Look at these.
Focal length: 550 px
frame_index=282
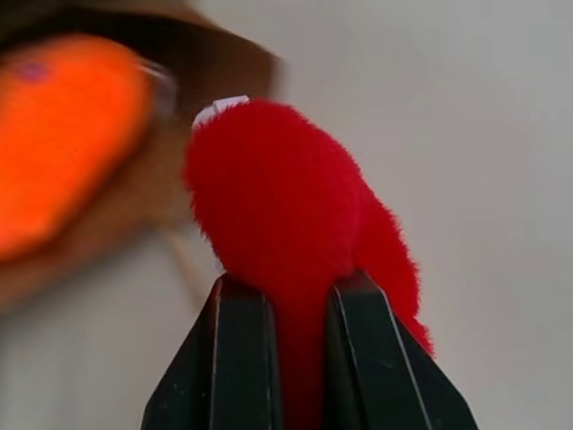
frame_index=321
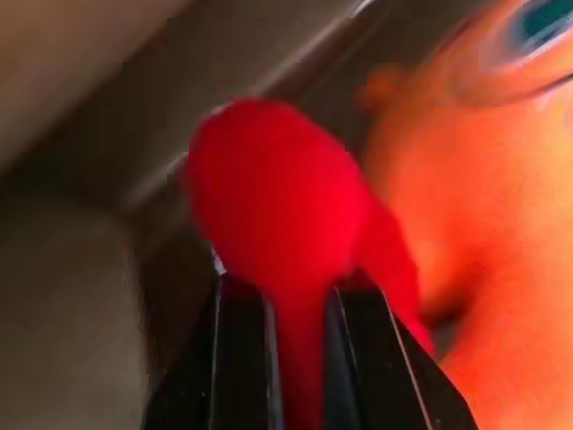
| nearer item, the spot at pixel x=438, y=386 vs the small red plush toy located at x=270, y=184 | The spot at pixel x=438, y=386. |
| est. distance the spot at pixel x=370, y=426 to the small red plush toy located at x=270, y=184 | 1.8 inches. |
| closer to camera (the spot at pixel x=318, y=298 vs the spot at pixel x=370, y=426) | The spot at pixel x=370, y=426. |
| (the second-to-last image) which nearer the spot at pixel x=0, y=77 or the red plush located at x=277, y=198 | The red plush located at x=277, y=198. |
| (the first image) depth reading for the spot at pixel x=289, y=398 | 2.8 inches. |
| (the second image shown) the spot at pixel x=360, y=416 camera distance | 2.5 inches. |
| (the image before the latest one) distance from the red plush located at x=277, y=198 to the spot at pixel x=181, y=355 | 1.1 inches. |
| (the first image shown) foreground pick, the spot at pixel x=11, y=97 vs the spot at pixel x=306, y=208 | The spot at pixel x=306, y=208. |
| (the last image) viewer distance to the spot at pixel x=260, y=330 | 2.9 inches. |
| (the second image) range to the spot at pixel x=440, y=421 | 2.6 inches. |
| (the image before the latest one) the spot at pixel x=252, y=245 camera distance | 3.2 inches. |
